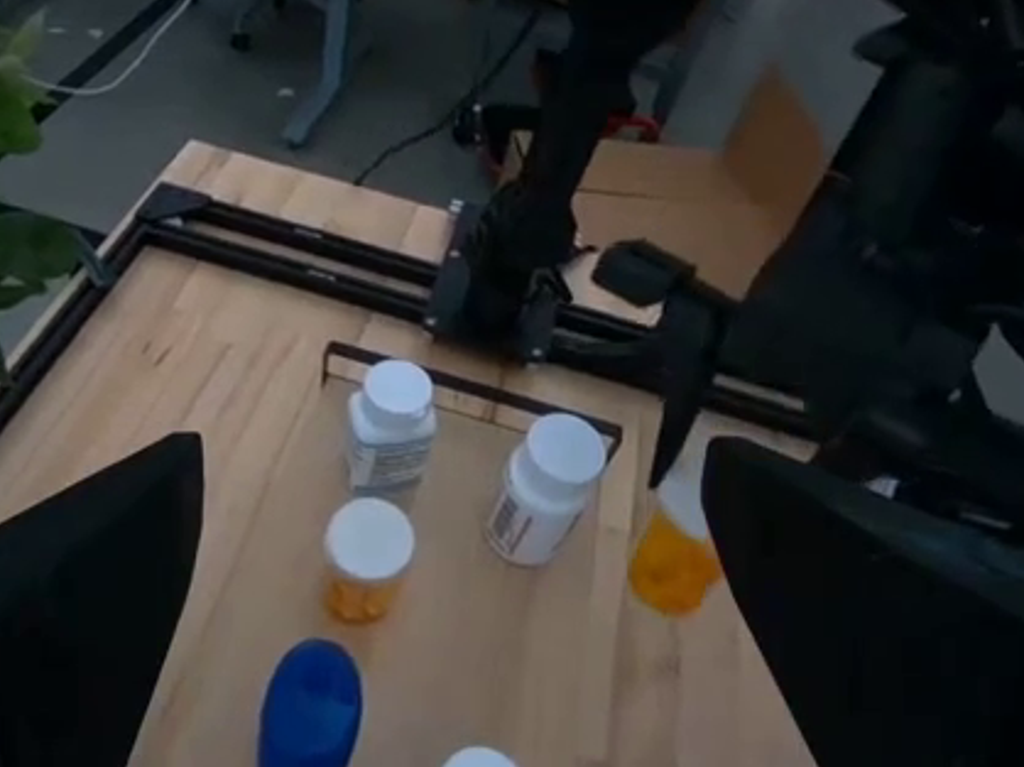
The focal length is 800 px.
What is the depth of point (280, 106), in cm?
271.0
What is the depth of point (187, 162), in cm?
92.9
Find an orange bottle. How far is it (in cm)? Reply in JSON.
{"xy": [363, 559], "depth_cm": 39.4}
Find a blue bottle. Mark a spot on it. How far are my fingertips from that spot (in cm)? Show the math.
Where the fingertips would meet: at (470, 479), depth ~ 11.0 cm
Blue bottle: at (312, 709), depth ~ 31.9 cm
Ahead = object depth - fingertip depth = 31.9 - 11.0 = 20.9 cm
Right of the fingertips ~ -4.4 cm
Down from the fingertips ~ 13.0 cm
Straight-line distance = sqrt(ahead**2 + right**2 + down**2) = sqrt(20.9**2 + (-4.4)**2 + 13.0**2) = 25.0 cm
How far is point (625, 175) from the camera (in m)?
2.04
